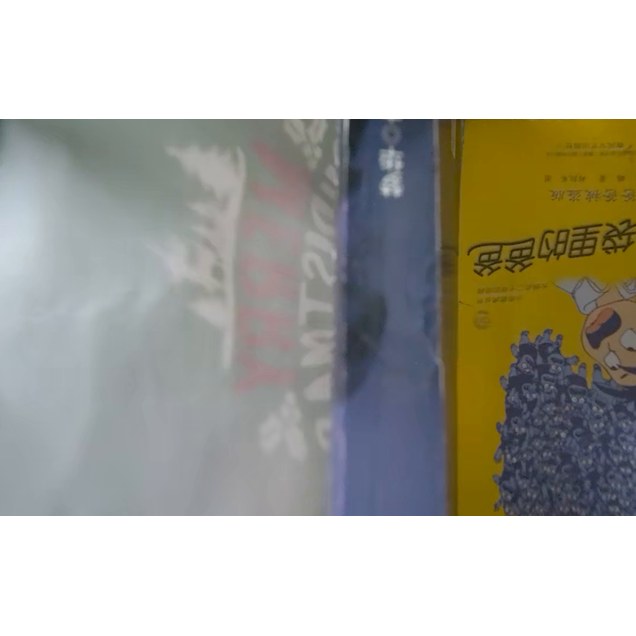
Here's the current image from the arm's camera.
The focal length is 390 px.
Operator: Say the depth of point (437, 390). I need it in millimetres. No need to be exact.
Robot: 45
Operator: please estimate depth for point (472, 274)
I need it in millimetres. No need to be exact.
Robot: 197
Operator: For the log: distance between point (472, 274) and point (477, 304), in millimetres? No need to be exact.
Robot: 15
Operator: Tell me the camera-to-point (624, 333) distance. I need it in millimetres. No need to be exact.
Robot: 161
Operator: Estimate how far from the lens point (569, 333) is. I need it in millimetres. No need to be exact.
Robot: 172
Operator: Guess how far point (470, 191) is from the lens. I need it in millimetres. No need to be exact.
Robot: 200
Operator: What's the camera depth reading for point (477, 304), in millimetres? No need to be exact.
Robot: 194
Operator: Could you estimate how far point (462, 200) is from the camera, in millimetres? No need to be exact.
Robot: 201
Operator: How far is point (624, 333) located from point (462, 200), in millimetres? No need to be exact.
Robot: 101
